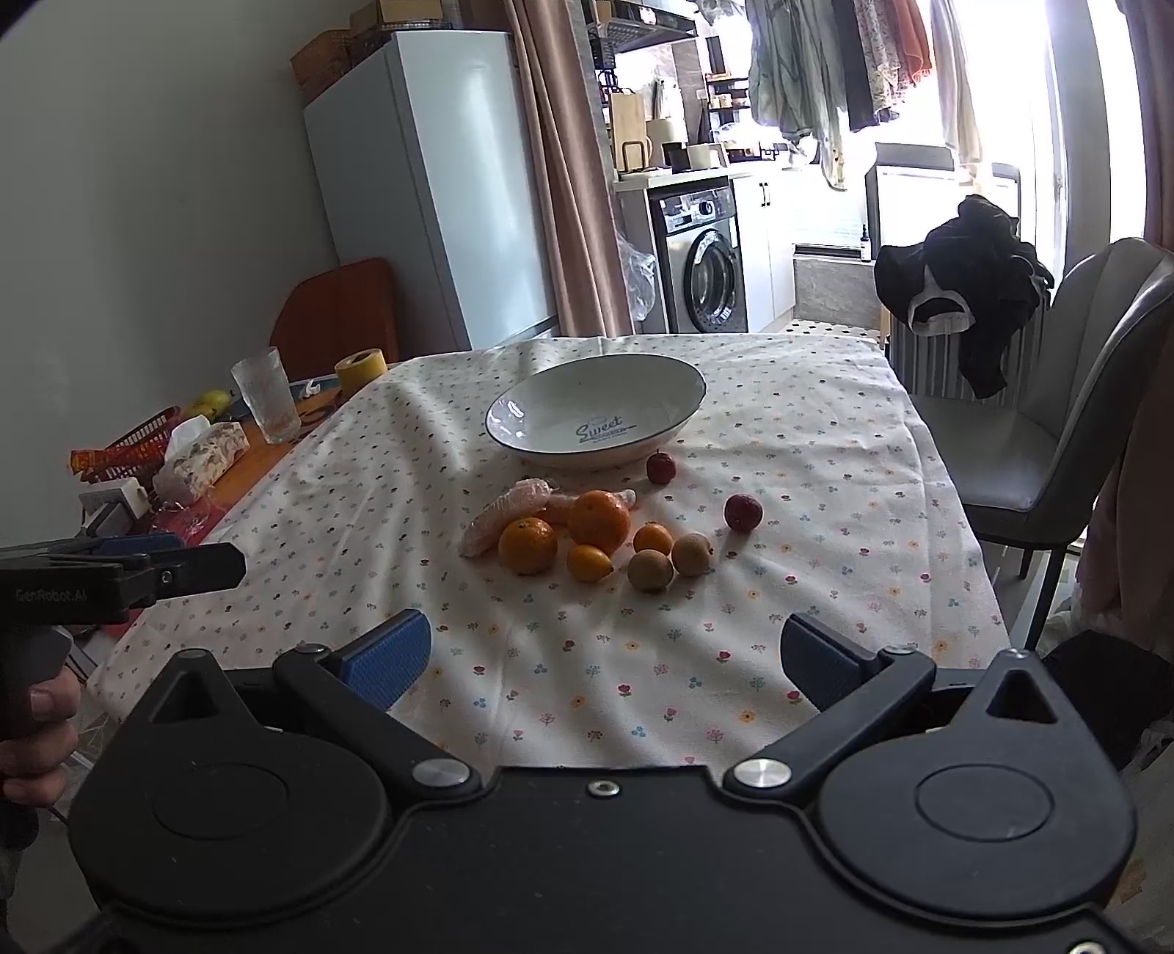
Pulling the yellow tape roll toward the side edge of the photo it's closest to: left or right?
Left
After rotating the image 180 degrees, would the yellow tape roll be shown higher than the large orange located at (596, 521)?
No
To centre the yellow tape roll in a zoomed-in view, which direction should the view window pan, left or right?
Left
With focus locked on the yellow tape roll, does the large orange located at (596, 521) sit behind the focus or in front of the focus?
In front of the focus
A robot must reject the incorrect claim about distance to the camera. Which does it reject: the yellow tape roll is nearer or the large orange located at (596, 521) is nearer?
The yellow tape roll is nearer
